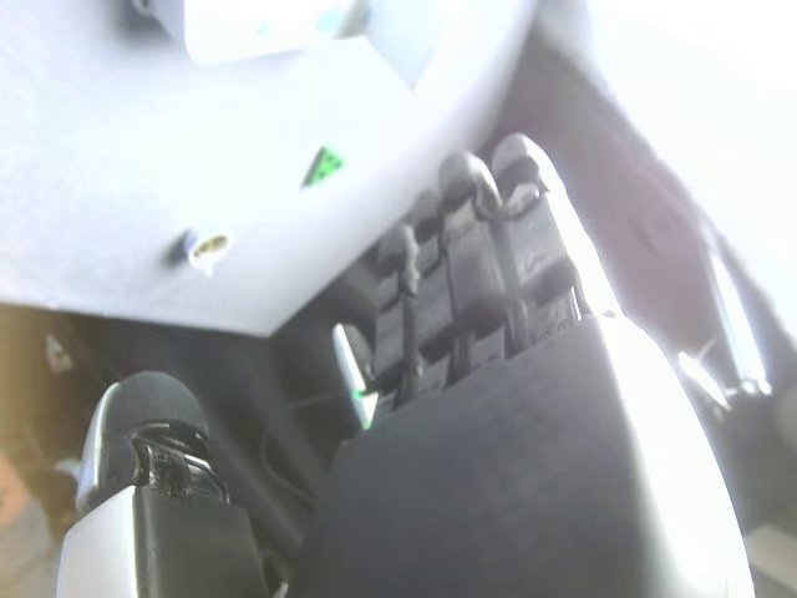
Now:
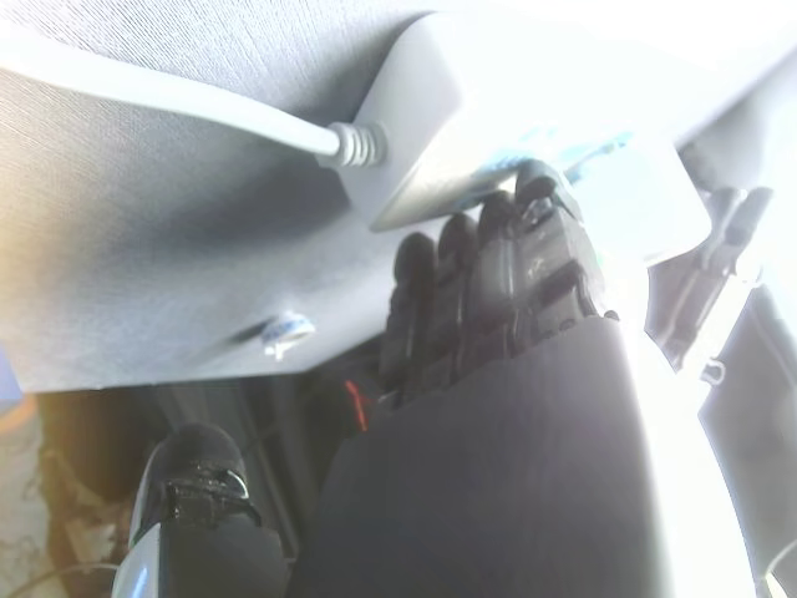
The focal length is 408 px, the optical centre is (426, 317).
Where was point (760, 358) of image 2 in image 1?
[650, 196]
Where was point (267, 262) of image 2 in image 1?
[147, 142]
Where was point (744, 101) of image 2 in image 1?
out of view
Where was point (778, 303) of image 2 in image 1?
[653, 144]
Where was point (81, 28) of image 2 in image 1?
out of view
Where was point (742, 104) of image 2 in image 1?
out of view
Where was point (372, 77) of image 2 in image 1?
out of view
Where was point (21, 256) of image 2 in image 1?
out of view
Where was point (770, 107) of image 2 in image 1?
out of view
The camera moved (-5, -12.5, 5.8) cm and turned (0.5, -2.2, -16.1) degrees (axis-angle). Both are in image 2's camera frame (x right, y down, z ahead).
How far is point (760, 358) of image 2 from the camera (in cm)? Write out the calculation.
Match in image 1: (650, 196)
Lens distortion: small
Without the rotation = (650, 196) rotated by (-0.5, 2.2, 16.1) degrees = (695, 267)
Parallax in y = 267 - 358 = -91 px
Pixels from centre = 267 - 317 = -50 px
Depth = (focal length · move down - pixels from centre · move ahead) / parallax = (408 · (-12.5) - (-50) · 5.8) / (-91) = (-5100 - (-290)) / (-91) = -4810 / (-91) = 52.9 cm
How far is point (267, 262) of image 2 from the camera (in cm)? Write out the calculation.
Match in image 1: (147, 142)
Lens distortion: small
Without the rotation = (147, 142) rotated by (-0.5, 2.2, 16.1) degrees = (227, 84)
Parallax in y = 84 - 262 = -178 px
Pixels from centre = 84 - 317 = -233 px
Depth = (focal length · move down - pixels from centre · move ahead) / parallax = (408 · (-12.5) - (-233) · 5.8) / (-178) = (-5100 - (-1351.4)) / (-178) = -3748.6 / (-178) = 21.1 cm
